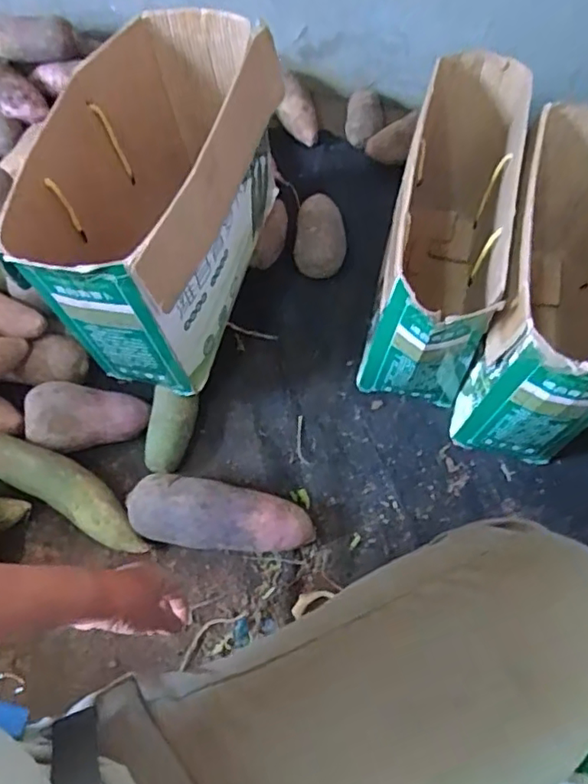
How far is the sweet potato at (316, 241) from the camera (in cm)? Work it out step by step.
Endpoints: (325, 194), (315, 279)
Actual span ≈ 13.1 cm
Apparent span = √((325 - 315)² + (279 - 194)²) = 86 px
Focal length ≈ 610 px
Depth = focal length × actual span / apparent span = 610 × 13.1 / 86 = 92.9 cm
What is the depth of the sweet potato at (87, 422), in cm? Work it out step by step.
Endpoints: (24, 403), (146, 427)
Actual span ≈ 16.3 cm
Apparent span = √((146 - 24)² + (427 - 403)²) = 124 px
Depth = focal length × actual span / apparent span = 610 × 16.3 / 124 = 80.2 cm
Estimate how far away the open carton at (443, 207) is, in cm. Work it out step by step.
Endpoints: (493, 52), (416, 396)
Actual span ≈ 45.5 cm
Apparent span = √((493 - 416)² + (396 - 52)²) = 353 px
Depth = focal length × actual span / apparent span = 610 × 45.5 / 353 = 78.6 cm
